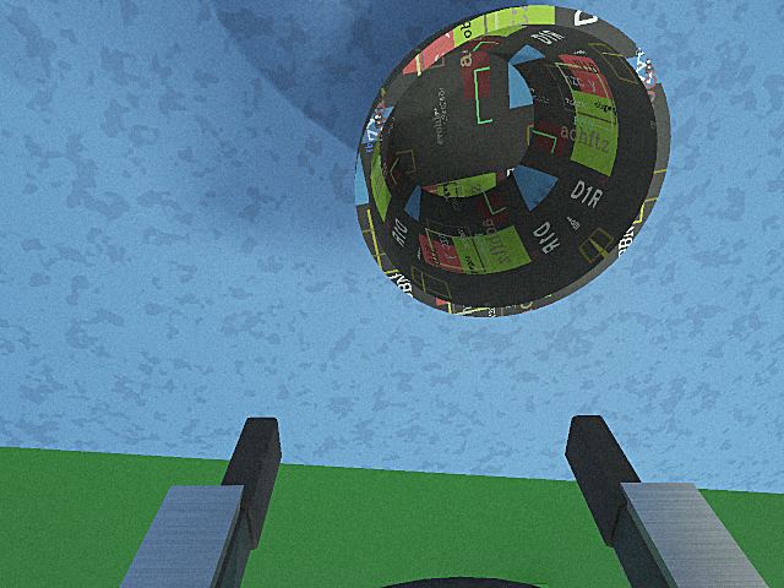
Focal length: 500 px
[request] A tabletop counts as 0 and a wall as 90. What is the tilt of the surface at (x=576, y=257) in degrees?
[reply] 85 degrees.
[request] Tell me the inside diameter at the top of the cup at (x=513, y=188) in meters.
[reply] 0.09 m.
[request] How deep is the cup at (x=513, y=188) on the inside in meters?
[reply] 0.06 m.
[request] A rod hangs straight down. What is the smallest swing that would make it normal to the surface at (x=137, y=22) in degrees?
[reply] 0 degrees.
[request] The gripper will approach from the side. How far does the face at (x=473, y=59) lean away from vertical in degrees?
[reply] 90 degrees.
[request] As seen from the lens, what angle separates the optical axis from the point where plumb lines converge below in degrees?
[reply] 34 degrees.
